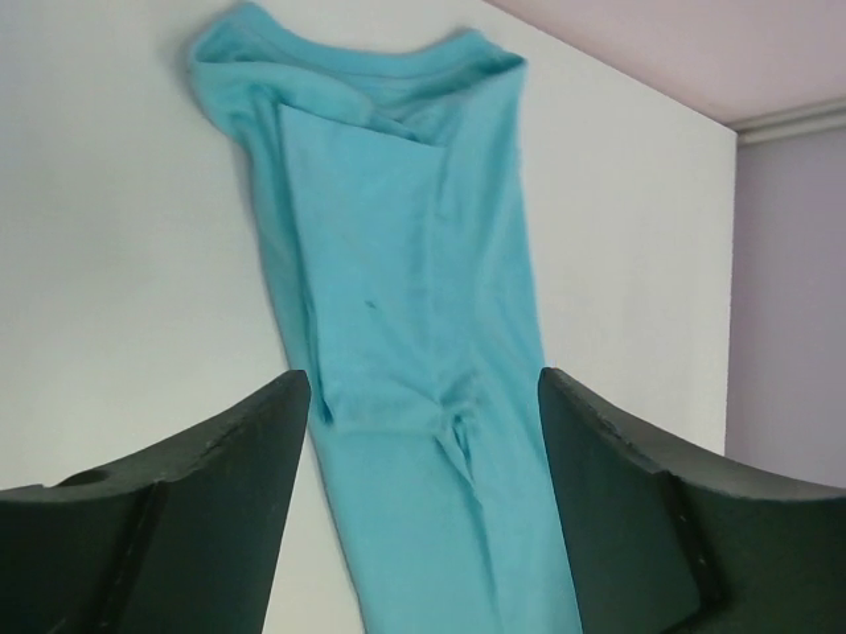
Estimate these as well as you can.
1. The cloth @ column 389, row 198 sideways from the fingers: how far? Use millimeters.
20 left
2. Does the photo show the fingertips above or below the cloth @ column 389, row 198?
below
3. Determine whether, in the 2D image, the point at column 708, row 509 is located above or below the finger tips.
below
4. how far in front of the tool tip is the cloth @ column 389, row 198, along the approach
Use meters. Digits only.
0.163
